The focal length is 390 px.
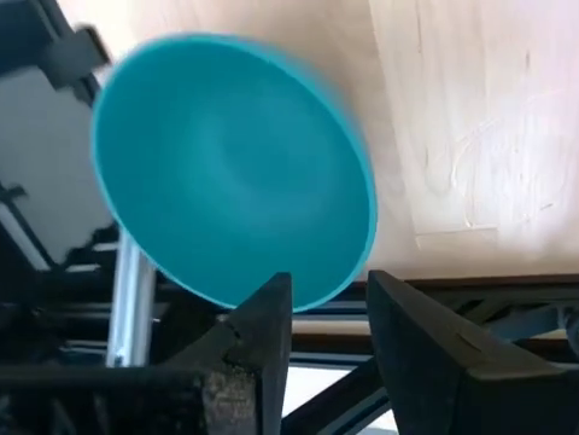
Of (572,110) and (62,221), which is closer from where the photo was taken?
(572,110)

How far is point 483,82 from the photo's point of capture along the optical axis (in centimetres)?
18.8

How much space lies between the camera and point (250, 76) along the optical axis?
0.693ft

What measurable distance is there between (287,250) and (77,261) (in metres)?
0.265

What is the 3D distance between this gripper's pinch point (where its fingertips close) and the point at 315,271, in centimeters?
10.5

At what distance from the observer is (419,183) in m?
0.226

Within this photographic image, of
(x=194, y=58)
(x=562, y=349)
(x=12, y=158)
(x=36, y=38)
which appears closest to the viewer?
(x=194, y=58)

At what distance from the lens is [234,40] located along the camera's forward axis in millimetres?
149

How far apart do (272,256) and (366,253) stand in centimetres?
7.8

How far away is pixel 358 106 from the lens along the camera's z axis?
8.43 inches

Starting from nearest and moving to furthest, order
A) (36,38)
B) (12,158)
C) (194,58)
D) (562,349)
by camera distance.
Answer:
(194,58) → (562,349) → (36,38) → (12,158)

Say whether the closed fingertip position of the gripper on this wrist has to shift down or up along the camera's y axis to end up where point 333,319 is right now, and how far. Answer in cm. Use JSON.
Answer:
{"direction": "down", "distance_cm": 5.7}

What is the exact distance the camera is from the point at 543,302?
21.8 cm

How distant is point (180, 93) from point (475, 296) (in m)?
0.209

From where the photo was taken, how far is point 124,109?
0.195 meters

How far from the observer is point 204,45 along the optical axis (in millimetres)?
160

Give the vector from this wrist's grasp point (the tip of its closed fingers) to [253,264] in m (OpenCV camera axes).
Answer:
(-0.033, 0.010, 0.131)

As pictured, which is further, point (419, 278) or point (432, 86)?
point (419, 278)

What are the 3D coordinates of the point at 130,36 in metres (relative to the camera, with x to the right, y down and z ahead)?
(-0.098, -0.111, 0.239)

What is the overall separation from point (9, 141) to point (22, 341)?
240 mm

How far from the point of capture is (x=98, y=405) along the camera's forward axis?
3.5 centimetres

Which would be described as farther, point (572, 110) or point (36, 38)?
point (36, 38)

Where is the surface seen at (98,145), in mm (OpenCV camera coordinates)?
(-99, -37, 201)

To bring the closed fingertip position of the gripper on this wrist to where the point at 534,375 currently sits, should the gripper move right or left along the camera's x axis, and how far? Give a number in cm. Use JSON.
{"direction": "right", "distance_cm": 1.7}

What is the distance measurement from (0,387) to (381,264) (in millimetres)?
248

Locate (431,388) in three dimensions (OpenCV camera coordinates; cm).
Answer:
(2.5, 3.0, 6.8)

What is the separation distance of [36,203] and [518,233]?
39.8 cm
